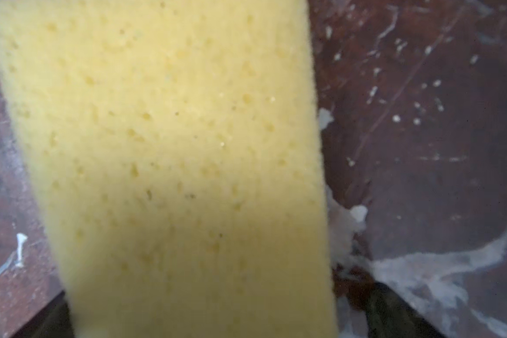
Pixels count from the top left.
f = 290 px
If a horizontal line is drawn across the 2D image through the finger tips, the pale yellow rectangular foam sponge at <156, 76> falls above it.
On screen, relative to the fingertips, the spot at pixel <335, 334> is lower.
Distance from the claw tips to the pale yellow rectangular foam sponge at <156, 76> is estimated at 0.07 m.
